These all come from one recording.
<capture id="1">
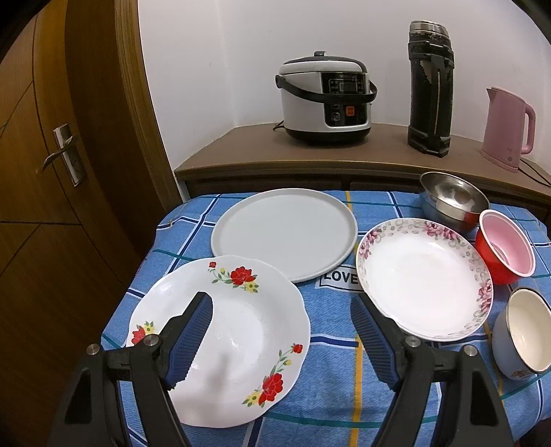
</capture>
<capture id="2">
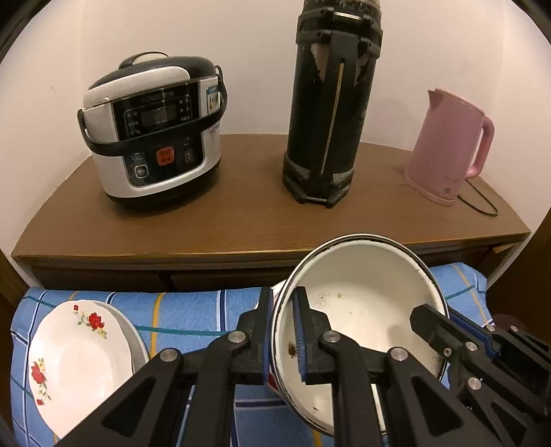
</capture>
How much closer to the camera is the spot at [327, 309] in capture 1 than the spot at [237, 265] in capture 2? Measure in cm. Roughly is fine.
5
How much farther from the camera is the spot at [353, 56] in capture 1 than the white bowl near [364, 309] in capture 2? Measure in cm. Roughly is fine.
41
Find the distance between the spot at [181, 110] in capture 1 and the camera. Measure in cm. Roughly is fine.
46
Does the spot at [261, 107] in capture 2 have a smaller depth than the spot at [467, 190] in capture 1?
No.
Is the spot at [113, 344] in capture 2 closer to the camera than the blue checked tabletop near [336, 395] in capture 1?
No.
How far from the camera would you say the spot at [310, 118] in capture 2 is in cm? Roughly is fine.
25
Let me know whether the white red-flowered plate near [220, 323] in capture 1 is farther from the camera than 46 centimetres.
No.
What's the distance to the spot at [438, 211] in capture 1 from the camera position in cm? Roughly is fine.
24
